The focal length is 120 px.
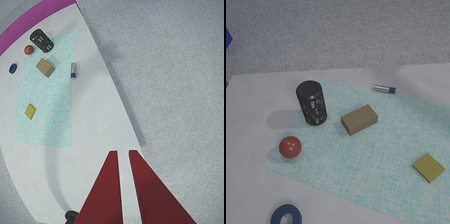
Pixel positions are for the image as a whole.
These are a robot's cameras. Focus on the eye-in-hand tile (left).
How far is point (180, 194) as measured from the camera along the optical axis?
856 mm

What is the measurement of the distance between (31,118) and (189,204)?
5.562ft

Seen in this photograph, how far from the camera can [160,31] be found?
105.2 centimetres

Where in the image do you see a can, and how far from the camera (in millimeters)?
(41, 41), 365 millimeters

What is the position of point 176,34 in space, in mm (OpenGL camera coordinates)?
(789, 941, -1028)

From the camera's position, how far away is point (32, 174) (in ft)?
1.311

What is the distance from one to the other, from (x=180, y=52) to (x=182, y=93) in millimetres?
497

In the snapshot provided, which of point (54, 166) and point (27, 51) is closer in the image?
point (54, 166)

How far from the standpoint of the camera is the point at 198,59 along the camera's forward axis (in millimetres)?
972

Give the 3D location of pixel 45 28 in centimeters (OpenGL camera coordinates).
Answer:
(-40.0, 50.3, -48.0)

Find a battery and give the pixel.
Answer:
(73, 71)

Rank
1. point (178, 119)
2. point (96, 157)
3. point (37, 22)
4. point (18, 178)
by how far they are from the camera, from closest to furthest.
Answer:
1. point (96, 157)
2. point (18, 178)
3. point (37, 22)
4. point (178, 119)

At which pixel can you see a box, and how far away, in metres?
(45, 67), 0.402 metres

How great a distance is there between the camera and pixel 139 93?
1.011 metres

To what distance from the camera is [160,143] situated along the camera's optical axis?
0.946 meters

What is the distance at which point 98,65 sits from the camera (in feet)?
1.346

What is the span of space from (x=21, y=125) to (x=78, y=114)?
1.040 ft

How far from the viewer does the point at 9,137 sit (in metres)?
0.434

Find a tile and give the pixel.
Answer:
(30, 111)

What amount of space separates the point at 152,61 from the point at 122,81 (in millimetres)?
384

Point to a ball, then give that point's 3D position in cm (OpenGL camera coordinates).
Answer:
(29, 49), at (-42.4, 31.5, -42.0)

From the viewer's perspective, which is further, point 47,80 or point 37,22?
point 37,22
